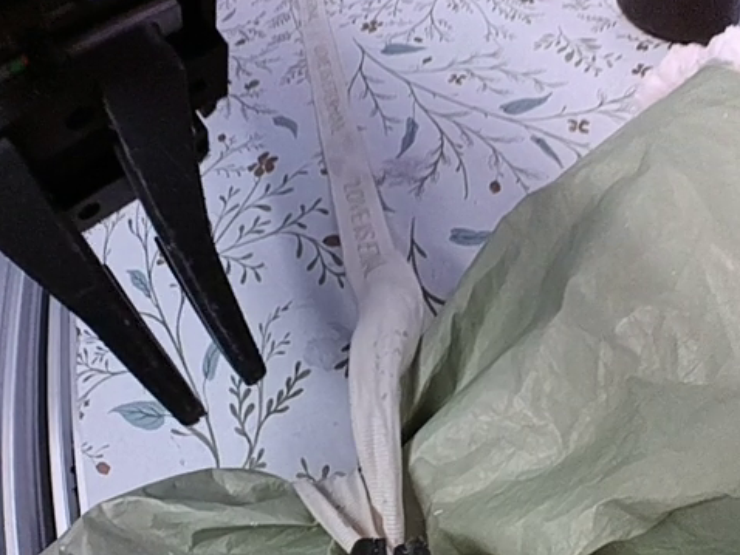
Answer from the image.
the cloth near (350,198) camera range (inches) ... 11
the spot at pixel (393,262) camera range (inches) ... 9
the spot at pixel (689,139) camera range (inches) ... 5
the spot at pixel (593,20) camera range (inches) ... 13
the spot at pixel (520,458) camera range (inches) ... 4
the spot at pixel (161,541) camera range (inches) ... 5
